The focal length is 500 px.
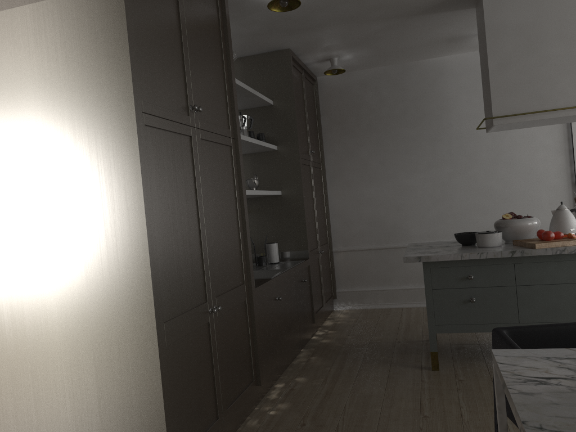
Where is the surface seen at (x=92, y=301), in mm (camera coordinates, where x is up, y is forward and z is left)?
(-316, 1852, 726)

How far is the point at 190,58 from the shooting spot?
2.30 m

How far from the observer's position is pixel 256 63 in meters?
4.14

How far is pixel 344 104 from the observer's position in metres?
5.01

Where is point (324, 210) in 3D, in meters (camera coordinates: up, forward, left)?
(0.06, 5.01, -0.37)

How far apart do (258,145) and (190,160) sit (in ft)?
5.13

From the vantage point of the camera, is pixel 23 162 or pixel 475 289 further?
pixel 475 289

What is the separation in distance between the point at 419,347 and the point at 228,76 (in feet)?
7.50

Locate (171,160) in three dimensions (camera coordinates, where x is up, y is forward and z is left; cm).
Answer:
(23, 206, 48)

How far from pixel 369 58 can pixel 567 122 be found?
1.83m

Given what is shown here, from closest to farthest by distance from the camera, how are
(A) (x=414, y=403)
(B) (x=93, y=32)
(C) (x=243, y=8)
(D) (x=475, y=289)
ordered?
(B) (x=93, y=32), (A) (x=414, y=403), (D) (x=475, y=289), (C) (x=243, y=8)

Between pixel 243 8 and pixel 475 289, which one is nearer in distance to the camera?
pixel 475 289

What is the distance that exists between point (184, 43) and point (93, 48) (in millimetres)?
528

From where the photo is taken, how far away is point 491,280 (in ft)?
9.70

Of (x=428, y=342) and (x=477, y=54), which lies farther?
(x=477, y=54)

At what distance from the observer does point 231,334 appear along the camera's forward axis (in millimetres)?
2501

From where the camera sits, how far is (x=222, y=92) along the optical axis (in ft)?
8.72

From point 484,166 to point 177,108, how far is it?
3.43 metres

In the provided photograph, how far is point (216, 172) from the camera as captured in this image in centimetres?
249

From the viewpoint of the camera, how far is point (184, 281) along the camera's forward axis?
2.08 meters

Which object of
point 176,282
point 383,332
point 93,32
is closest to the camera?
point 93,32

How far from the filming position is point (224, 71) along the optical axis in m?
2.70

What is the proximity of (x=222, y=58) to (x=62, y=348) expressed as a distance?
5.41 ft
